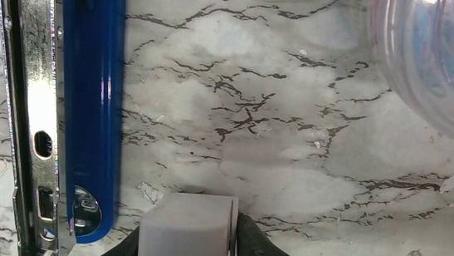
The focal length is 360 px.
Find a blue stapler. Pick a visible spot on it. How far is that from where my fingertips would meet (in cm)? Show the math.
Where the fingertips would meet: at (201, 221), depth ≈ 14.9 cm
Blue stapler: at (61, 9), depth ≈ 9.7 cm
Forward = object depth − fingertip depth = 9.7 − 14.9 = -5.2 cm
Right of the fingertips ≈ -3.6 cm
Down from the fingertips ≈ -6.4 cm
Distance = √(forward² + right² + down²) = √((-5.2)² + (-3.6)² + (-6.4)²) = 9.0 cm
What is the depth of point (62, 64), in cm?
10.4
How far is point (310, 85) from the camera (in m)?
0.128
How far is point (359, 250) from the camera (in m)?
0.162
